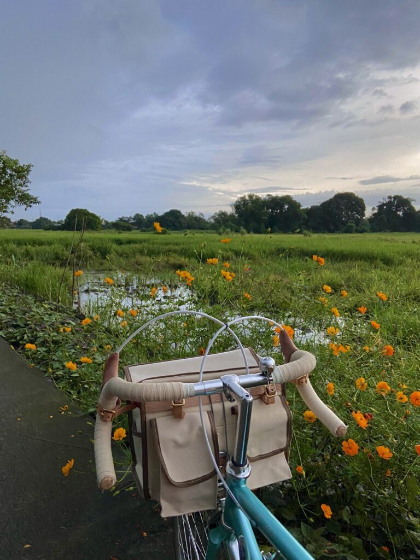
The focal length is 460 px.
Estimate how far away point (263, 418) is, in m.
0.964
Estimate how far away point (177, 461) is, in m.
0.898
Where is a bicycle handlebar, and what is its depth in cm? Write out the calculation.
Position in the image: (192, 390)
Edges: (96, 417), (309, 381)
Apparent span = sqrt((309 - 96)^2 + (417 - 381)^2) = 216 px
Real span: about 41.3 cm
Distance from the camera = focal length * real span / apparent span = 460 * 41.3 / 216 = 88.0 cm
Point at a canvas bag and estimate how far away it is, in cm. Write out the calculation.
Position in the image: (185, 442)
Edges: (133, 460), (285, 403)
Apparent span = sqrt((285 - 133)^2 + (460 - 403)^2) = 162 px
Real span: about 33.3 cm
Distance from the camera = focal length * real span / apparent span = 460 * 33.3 / 162 = 94.6 cm
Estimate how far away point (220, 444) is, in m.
0.936
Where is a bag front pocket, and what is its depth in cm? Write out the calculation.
Position in the image: (185, 464)
Edges: (186, 413), (188, 512)
Apparent span = sqrt((188 - 186)^2 + (512 - 413)^2) = 99 px
Real span: about 19.6 cm
Distance from the camera = focal length * real span / apparent span = 460 * 19.6 / 99 = 91.1 cm
